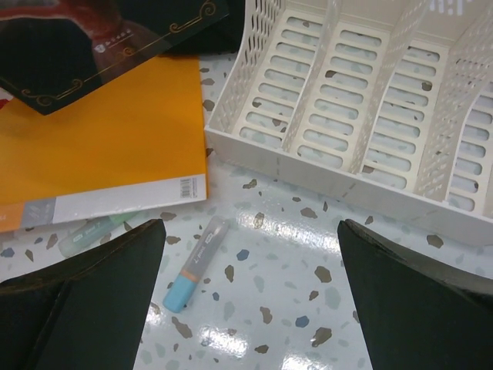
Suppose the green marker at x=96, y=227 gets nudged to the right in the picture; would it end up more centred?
Yes.
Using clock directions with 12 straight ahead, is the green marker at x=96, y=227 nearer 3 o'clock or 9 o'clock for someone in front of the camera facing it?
3 o'clock.
